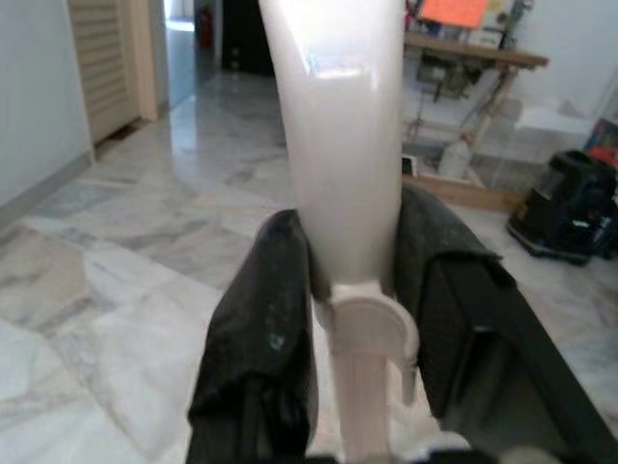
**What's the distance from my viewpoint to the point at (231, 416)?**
0.088 m

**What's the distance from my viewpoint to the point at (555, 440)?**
0.078 m

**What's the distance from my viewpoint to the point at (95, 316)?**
1.038 m

